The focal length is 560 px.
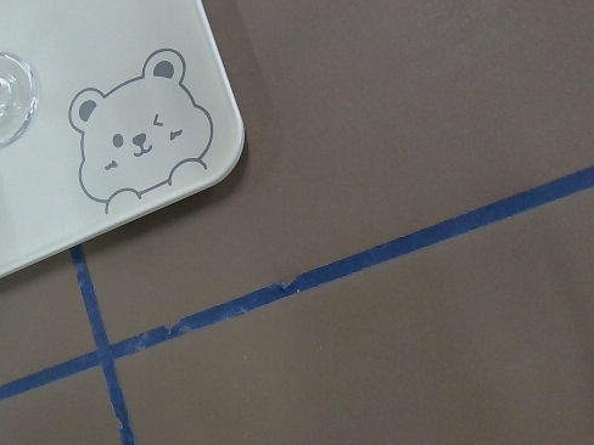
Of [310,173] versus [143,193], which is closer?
[310,173]

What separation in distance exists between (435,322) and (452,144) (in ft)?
0.32

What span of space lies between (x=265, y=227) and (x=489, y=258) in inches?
5.00

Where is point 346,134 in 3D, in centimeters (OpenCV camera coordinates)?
(2.9, -5.2, 33.3)

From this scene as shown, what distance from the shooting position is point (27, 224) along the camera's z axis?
15.15 inches

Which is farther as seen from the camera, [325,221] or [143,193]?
[143,193]

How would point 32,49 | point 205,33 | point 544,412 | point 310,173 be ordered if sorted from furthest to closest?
point 32,49, point 205,33, point 310,173, point 544,412

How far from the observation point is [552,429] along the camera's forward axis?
290 mm

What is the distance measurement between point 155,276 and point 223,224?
5.7 centimetres

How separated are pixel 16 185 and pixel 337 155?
0.761 ft

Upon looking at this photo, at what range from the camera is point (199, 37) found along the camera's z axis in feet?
1.19

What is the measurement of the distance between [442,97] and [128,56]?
0.21 m

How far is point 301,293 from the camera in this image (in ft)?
1.08

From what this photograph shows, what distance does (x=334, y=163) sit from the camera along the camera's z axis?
13.11 inches

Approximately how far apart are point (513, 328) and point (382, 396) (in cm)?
7.8

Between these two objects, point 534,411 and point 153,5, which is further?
point 153,5

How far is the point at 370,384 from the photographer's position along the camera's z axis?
31.6 centimetres

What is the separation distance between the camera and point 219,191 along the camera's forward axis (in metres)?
0.35

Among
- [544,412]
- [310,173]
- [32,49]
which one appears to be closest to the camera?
[544,412]

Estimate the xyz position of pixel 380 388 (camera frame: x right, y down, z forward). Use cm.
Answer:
(4.6, 9.2, 31.4)

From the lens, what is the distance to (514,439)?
0.966 feet

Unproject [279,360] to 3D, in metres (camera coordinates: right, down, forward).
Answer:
(-0.010, 0.081, 0.330)

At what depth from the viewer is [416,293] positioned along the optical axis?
1.030 ft
